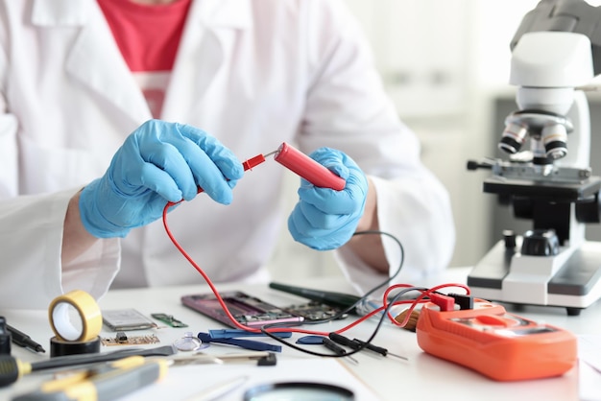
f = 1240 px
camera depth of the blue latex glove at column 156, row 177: 1.07 meters.
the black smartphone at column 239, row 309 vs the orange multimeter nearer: The orange multimeter.
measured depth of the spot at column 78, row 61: 1.39 meters.
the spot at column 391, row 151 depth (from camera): 1.44 meters.
